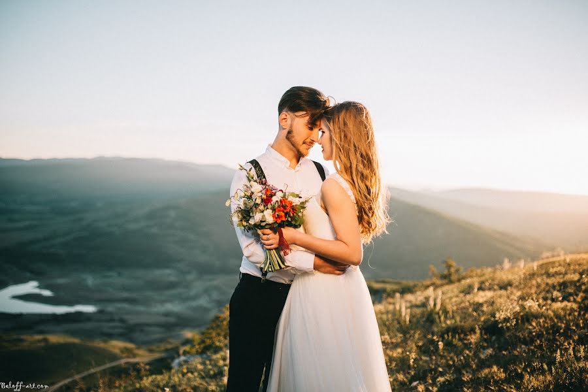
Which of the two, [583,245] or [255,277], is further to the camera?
[583,245]

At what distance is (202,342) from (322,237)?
16130mm

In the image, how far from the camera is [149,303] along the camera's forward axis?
211 feet

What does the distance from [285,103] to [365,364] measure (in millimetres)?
2729

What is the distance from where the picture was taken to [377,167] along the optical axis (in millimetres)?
3502

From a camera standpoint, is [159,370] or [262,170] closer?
[262,170]

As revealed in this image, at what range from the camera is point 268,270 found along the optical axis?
131 inches

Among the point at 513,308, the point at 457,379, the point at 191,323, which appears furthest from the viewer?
the point at 191,323

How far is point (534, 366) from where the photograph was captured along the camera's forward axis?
4453 mm

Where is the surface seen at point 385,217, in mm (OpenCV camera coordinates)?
(995, 237, 3953)

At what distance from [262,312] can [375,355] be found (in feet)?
3.74

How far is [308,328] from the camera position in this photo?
3.30m

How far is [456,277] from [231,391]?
13300 millimetres

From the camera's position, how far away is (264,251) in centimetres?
340

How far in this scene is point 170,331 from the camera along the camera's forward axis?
168 ft

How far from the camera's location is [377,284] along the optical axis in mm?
42031

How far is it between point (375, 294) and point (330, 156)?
24693mm

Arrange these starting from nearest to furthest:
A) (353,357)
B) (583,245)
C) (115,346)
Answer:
(353,357)
(583,245)
(115,346)

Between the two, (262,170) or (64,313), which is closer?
(262,170)

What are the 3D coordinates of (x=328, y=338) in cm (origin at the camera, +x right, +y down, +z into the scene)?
(31, 128, 327)

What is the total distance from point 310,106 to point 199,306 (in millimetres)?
65606

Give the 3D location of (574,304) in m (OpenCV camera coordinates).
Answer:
(4.38, 1.69, 5.69)

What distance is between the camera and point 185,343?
39156 mm
